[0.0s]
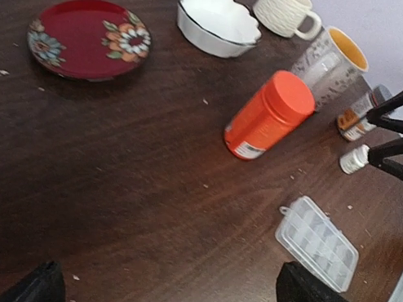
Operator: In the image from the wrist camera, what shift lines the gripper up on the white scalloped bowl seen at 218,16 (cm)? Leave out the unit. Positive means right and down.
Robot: 7.9, -9.9
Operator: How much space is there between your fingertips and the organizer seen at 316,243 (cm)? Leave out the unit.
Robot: 28.2
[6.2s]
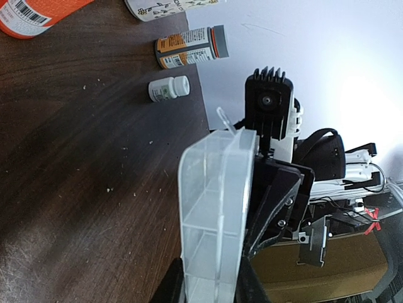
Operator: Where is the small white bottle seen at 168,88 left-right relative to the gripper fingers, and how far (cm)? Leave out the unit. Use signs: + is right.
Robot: -5.1
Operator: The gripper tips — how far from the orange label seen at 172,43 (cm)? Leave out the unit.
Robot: 28.9
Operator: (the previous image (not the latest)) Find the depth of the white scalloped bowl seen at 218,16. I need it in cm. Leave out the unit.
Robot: 43.3
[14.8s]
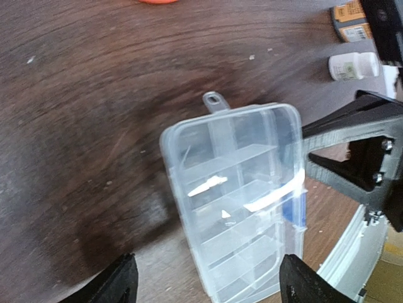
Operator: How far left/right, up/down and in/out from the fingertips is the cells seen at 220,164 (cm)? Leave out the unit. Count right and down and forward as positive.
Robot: 0.5, -4.2, 2.9
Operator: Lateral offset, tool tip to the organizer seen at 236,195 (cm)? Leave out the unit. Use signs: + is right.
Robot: 1.4
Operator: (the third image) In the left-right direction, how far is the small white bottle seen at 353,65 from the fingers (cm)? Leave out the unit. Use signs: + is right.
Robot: 14.4
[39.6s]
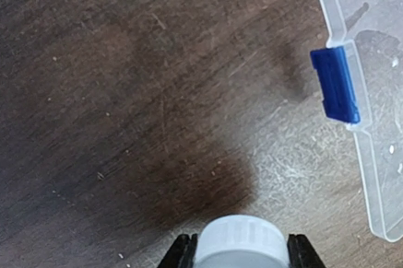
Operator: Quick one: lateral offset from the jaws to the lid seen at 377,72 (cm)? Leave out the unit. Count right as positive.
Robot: 5.8
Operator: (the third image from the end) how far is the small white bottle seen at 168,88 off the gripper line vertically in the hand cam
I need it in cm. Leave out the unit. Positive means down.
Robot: -6.1
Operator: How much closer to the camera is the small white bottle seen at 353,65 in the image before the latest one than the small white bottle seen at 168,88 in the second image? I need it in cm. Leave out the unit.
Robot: 9.2
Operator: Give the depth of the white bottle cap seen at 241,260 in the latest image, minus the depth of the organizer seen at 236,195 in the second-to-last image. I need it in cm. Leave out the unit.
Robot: -3.5
